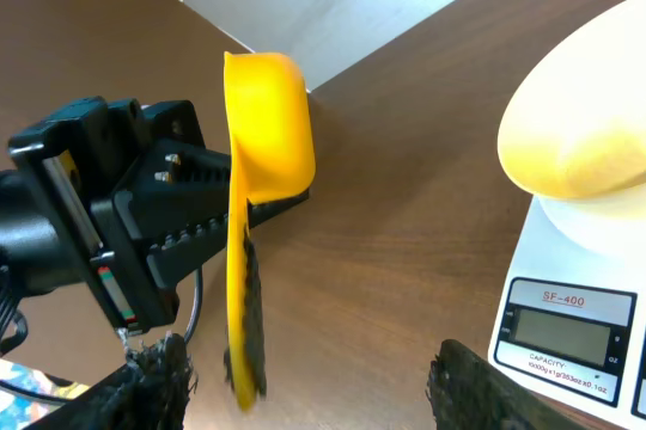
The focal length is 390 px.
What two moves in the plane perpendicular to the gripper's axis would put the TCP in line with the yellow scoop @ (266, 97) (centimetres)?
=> Left by 1.8 cm and up by 5.1 cm
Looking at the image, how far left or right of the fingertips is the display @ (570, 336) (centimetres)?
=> Right by 13.8 cm
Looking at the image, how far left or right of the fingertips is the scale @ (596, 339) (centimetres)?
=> Right by 14.5 cm
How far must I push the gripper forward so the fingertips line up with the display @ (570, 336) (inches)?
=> About 3.6 in
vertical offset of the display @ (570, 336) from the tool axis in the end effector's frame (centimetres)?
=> Down by 7.6 cm
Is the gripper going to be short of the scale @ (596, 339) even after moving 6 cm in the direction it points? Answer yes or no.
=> Yes
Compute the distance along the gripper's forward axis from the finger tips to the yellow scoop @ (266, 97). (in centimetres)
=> About 7.2 cm
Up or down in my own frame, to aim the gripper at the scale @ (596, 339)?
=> Down
